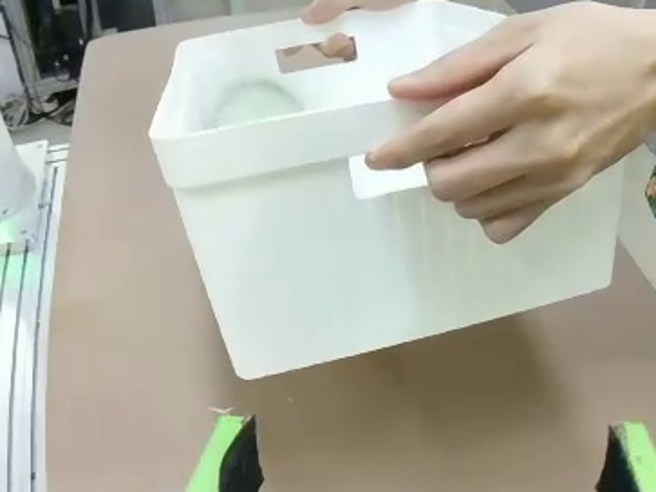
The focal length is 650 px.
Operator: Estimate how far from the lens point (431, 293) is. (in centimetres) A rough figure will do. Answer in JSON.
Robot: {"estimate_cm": 41}
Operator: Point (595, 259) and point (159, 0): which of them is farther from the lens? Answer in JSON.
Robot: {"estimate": "point (159, 0)"}
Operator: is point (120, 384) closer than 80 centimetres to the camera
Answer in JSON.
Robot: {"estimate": true}
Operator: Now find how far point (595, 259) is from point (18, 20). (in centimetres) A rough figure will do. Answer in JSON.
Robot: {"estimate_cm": 250}
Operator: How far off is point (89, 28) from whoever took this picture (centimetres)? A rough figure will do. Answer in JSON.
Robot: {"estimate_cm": 238}
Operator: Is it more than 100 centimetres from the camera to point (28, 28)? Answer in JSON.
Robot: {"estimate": true}
